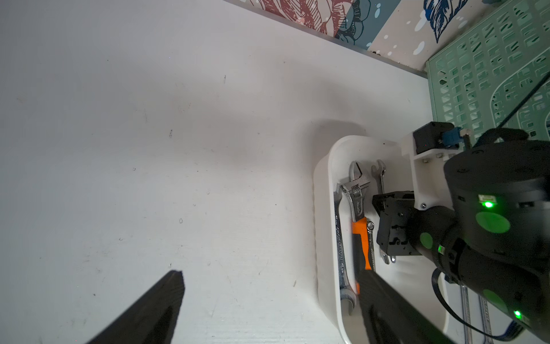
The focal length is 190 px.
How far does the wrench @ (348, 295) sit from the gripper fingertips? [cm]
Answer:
I estimate 24.4 cm.
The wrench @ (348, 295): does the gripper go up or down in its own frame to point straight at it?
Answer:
Go down.
